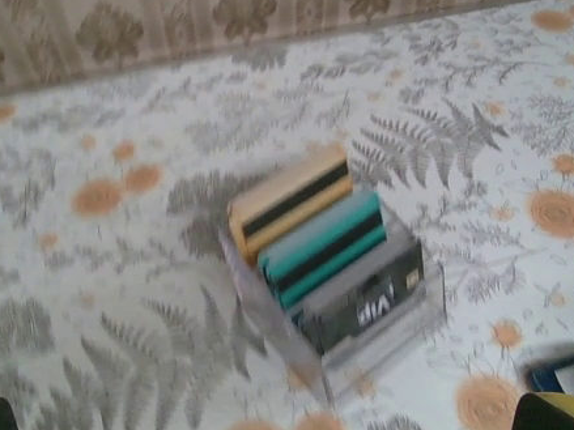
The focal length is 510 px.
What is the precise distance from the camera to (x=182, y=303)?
0.354 metres

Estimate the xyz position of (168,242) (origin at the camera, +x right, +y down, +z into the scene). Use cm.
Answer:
(-9.2, 2.1, 38.7)

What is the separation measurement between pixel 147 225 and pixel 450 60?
0.340 metres

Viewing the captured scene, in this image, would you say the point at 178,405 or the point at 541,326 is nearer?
the point at 178,405

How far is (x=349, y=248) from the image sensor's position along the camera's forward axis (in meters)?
0.321

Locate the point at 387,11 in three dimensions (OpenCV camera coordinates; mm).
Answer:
(112, -229, 587)

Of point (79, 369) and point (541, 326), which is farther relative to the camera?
point (541, 326)

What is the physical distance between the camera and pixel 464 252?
38.3 centimetres

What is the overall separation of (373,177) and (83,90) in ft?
0.972

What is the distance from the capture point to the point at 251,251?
1.018ft

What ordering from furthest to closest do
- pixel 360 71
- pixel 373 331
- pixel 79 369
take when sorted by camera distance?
pixel 360 71, pixel 79 369, pixel 373 331

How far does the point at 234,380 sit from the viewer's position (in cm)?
32.1

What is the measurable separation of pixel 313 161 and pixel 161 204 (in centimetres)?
14.4

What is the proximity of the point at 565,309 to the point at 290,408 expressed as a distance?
200 mm

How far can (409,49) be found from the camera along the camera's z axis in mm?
533

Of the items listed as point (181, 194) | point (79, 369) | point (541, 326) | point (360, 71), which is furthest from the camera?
point (360, 71)

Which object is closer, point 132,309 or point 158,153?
point 132,309

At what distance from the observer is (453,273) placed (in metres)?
0.372

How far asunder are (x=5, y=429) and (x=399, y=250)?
0.843 ft

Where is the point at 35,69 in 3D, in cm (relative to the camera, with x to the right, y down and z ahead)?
(-26.3, -15.2, 51.9)

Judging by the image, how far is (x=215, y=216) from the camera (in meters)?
0.402

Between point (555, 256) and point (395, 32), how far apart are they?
0.292 metres

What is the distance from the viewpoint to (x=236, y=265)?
0.328 meters
